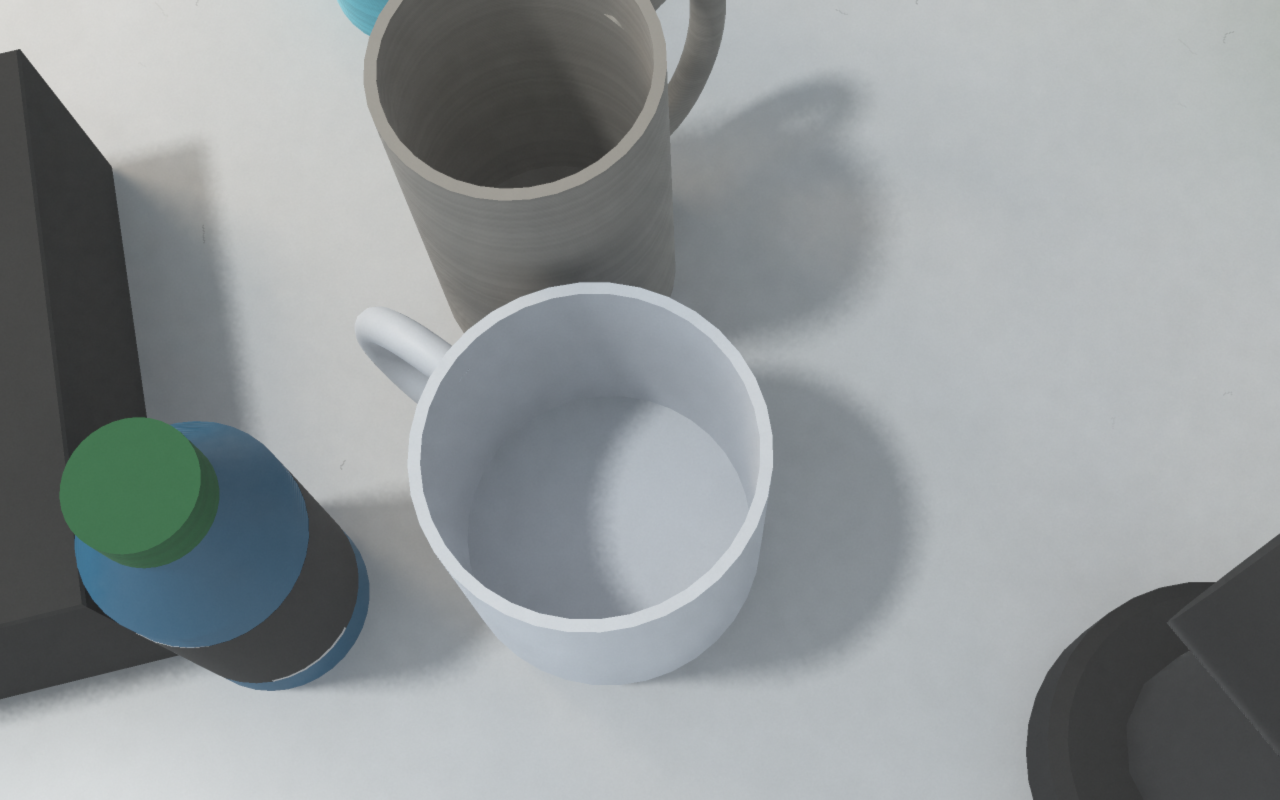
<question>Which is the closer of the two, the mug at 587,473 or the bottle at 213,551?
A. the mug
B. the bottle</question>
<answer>B</answer>
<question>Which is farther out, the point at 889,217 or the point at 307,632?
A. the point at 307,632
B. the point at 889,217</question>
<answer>B</answer>
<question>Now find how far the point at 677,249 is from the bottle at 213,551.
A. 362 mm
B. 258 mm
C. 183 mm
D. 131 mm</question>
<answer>C</answer>
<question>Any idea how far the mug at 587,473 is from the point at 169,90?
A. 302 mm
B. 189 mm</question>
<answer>B</answer>
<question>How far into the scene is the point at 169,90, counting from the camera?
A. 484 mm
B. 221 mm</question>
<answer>A</answer>
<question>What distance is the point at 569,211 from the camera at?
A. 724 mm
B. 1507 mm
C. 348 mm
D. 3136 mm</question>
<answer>C</answer>
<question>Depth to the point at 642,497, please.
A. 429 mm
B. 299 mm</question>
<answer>A</answer>
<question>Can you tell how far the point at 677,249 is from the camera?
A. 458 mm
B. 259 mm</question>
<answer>A</answer>
